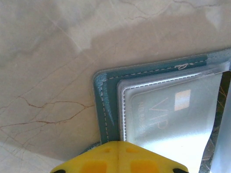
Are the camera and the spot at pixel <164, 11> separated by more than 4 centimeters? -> Yes.
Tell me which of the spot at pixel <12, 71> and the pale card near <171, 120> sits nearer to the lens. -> The spot at pixel <12, 71>.
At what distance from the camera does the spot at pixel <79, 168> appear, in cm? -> 6.6 centimeters.
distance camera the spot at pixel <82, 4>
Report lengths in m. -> 0.062 meters.
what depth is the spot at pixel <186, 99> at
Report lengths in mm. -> 90 millimeters.
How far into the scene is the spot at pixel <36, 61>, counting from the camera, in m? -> 0.066 meters.
